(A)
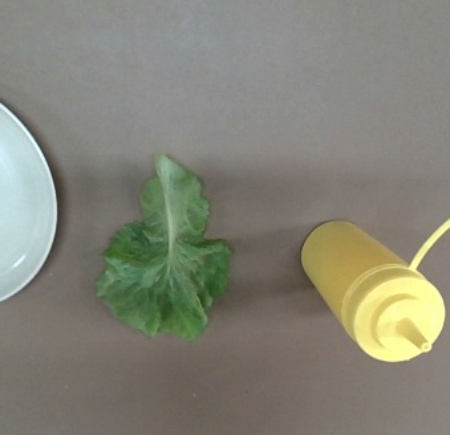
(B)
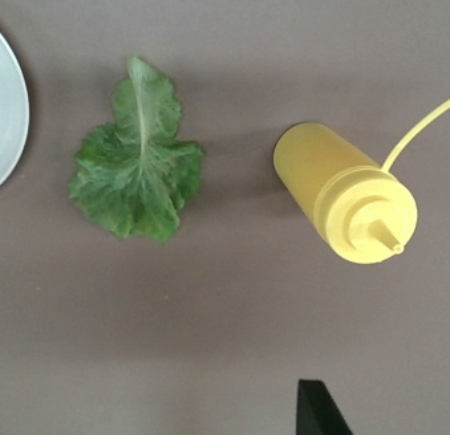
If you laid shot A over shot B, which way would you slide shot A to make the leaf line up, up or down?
up
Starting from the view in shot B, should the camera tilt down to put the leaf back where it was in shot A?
no
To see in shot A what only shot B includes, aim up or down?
down
